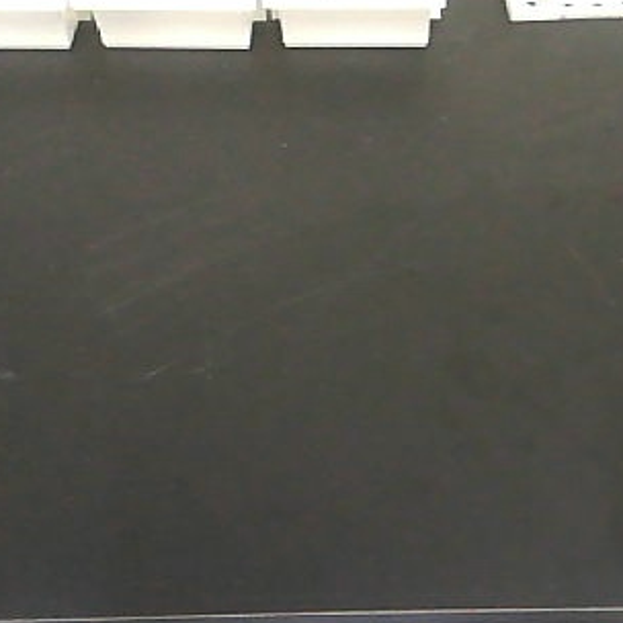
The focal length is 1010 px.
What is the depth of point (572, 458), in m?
0.62
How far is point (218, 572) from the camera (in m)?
0.57
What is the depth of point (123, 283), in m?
0.72
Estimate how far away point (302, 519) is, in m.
0.59
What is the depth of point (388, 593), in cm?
56.3
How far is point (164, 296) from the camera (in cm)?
70.6
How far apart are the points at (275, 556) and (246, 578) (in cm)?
2.1
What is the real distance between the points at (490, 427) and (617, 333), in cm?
11.8
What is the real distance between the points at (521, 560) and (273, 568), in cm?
14.1
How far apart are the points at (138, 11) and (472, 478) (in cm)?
52.0
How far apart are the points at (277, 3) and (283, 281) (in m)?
0.28
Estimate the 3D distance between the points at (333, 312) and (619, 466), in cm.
22.4
